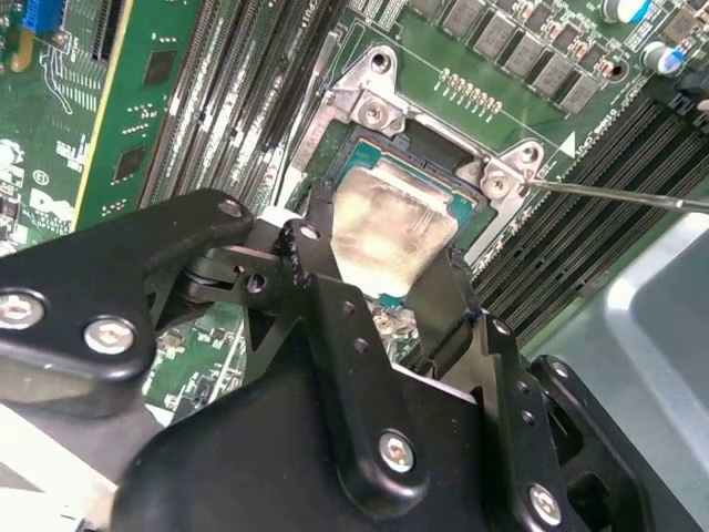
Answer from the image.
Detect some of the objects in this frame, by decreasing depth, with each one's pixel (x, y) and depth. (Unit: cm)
metal CPU socket bracket: [366, 95], 12.7 cm
green motherboard: [114, 109], 10.5 cm
green RAM module: [153, 39], 10.3 cm

